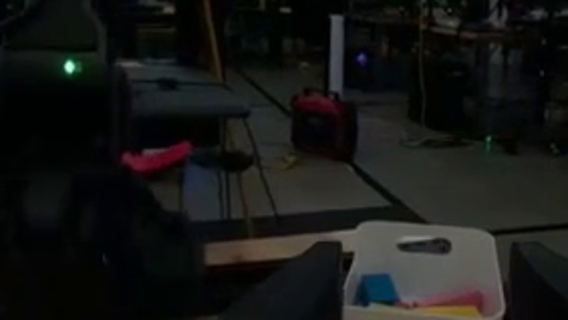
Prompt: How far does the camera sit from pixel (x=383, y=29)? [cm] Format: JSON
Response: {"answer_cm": 539.2}

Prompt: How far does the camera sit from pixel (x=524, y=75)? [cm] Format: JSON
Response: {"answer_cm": 469.4}

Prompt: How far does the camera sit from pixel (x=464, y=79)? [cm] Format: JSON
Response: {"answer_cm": 482.7}

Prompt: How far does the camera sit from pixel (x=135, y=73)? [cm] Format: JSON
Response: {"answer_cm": 119.1}

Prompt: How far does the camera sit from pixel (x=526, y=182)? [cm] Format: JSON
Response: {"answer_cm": 385.2}

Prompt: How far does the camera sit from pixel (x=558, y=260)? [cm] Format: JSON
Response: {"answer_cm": 9.2}

